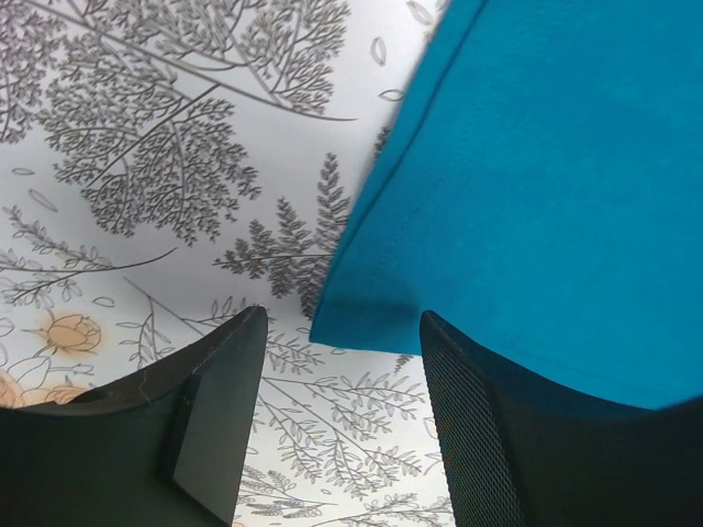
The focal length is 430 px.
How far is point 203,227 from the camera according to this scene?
14.0 cm

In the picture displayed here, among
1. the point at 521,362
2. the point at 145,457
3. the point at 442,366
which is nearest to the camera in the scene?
the point at 145,457

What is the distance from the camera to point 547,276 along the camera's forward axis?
0.15 meters

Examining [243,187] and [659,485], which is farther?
[243,187]

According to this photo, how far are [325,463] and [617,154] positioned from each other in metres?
0.17

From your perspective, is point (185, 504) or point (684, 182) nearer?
point (185, 504)

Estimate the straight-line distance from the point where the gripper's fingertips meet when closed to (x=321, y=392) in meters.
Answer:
0.04

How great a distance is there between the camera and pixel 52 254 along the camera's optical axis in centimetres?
14.1

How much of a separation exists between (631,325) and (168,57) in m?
0.19

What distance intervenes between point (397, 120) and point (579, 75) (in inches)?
2.11

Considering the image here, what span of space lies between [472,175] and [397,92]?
3.5 cm

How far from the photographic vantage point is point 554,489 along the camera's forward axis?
5.8 centimetres

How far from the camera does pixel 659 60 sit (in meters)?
0.12

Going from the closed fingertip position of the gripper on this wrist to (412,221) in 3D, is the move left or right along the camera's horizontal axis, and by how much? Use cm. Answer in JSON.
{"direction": "right", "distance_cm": 2.4}

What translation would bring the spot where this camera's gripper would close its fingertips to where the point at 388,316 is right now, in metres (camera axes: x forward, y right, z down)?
(0.010, 0.018, 0.000)

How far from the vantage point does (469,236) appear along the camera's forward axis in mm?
146

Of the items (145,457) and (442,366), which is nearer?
(145,457)

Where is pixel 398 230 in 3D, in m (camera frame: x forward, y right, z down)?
(0.143, 0.018, -0.012)

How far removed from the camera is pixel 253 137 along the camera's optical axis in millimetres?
127

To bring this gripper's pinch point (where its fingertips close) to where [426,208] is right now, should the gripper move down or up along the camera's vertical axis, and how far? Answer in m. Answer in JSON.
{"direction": "up", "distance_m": 0.037}

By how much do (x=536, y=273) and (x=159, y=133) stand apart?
13.3cm

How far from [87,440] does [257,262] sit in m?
0.10

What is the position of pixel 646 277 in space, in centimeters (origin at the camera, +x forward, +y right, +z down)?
(15.7, 11.2, 0.4)

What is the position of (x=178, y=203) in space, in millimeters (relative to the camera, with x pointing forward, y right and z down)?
(136, -52, -20)

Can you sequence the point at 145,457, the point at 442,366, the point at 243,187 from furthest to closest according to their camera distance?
the point at 243,187 → the point at 442,366 → the point at 145,457

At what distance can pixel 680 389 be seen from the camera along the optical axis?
7.37 inches

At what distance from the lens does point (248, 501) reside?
0.21m
